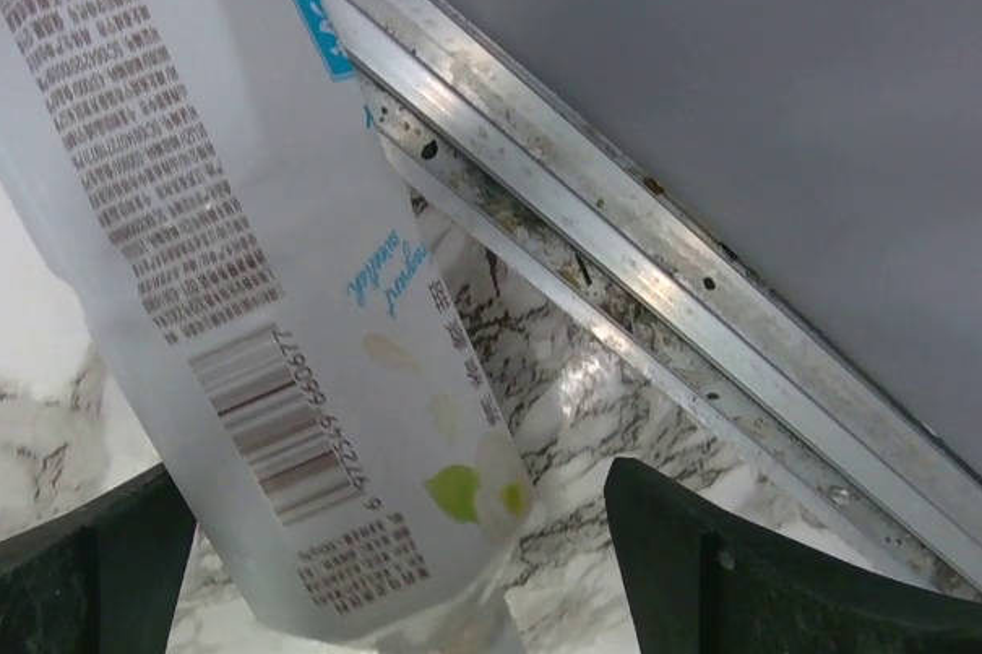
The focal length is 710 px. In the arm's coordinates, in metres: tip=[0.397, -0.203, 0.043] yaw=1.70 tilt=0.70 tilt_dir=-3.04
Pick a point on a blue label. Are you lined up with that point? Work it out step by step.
Blue label: pixel (322, 44)
Where the gripper would land if it went straight down: (398, 472)
Error right in the picture ≈ -0.009 m
Error up in the picture ≈ 0.077 m
Picture right, in the arm's axes = (cos(yaw), sin(yaw)) = (cos(1.70), sin(1.70)) = (-0.129, 0.992)
Picture up, in the arm's axes = (-sin(yaw), cos(yaw)) = (-0.992, -0.129)
Move = error right × picture right + error up × picture up = -0.009 × (-0.129, 0.992) + 0.077 × (-0.992, -0.129) = (-0.075, -0.019) m
Target = tip + move = (0.397, -0.203) + (-0.075, -0.019) = (0.322, -0.222) m
Length of the move = √((-0.075)² + (-0.019)²) = 0.077 m
Lined up (within 0.02 m)? 0.077 ≥ 0.02, so no
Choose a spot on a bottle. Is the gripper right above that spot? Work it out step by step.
Bottle: pixel (169, 117)
Where the gripper would land if it went straight down: (398, 472)
Error right in the picture ≈ -0.030 m
Error up in the picture ≈ 0.064 m
Picture right, in the arm's axes = (cos(yaw), sin(yaw)) = (cos(1.70), sin(1.70)) = (-0.129, 0.992)
Picture up, in the arm's axes = (-sin(yaw), cos(yaw)) = (-0.992, -0.129)
Move = error right × picture right + error up × picture up = -0.030 × (-0.129, 0.992) + 0.064 × (-0.992, -0.129) = (-0.060, -0.038) m
Target = tip + move = (0.397, -0.203) + (-0.060, -0.038) = (0.337, -0.241) m
Length of the move = √((-0.060)² + (-0.038)²) = 0.071 m
Lined up (within 0.02 m)? 0.071 ≥ 0.02, so no
